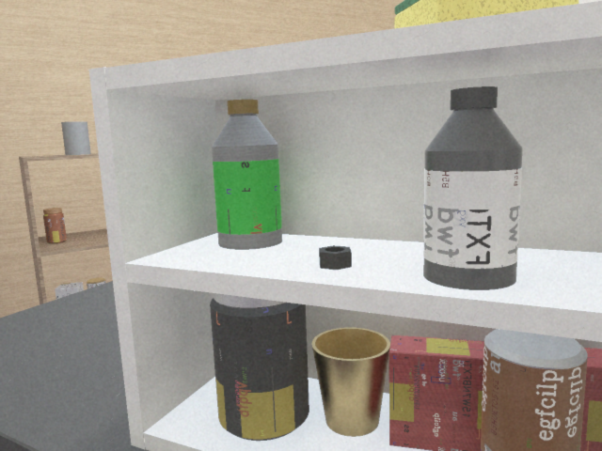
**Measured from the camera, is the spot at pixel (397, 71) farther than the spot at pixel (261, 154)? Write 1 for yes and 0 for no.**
0

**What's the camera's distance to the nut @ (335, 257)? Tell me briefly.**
Looks like 37.1 cm.

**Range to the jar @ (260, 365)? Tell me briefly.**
Maybe 41.2 cm.

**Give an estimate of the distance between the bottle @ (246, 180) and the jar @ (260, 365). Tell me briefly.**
Roughly 16.8 cm.

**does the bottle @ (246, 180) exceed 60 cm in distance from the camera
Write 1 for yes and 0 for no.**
0

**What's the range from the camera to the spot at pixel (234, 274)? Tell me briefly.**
That's 37.1 cm.

